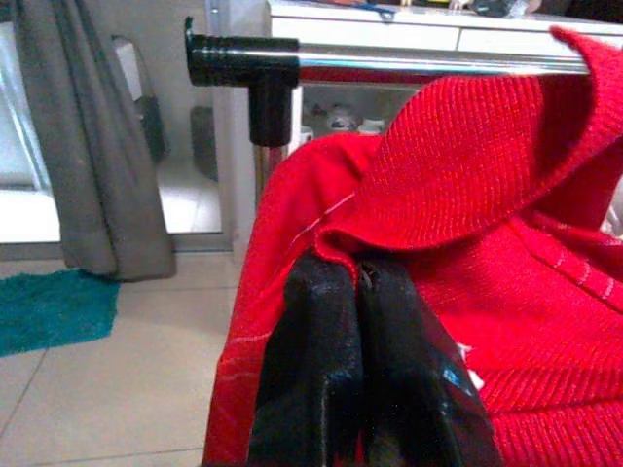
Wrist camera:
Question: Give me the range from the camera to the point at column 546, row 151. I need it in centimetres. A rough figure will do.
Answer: 8

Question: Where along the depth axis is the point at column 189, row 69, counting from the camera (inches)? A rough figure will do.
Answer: 8

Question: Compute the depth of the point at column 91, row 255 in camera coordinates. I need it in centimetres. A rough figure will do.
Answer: 105

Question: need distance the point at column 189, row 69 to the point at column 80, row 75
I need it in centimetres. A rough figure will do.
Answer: 88

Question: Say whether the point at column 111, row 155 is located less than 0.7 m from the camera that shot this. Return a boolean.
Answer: false

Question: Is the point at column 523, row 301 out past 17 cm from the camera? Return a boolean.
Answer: false

